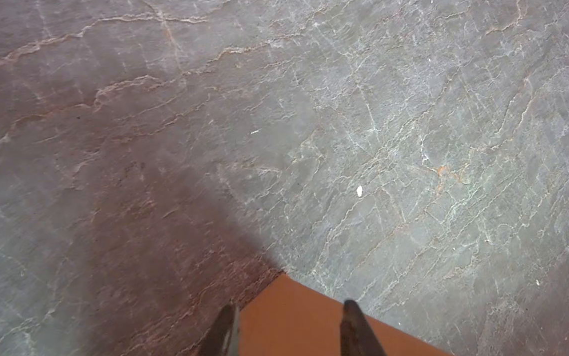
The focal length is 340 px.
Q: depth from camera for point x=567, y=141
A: 404 millimetres, roughly.
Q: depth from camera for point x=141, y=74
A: 214 millimetres, roughly.
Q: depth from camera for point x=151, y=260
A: 214 millimetres, roughly.
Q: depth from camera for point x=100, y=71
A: 205 millimetres, roughly.
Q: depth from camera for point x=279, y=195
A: 249 millimetres, roughly.
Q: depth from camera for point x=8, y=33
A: 186 millimetres, roughly.
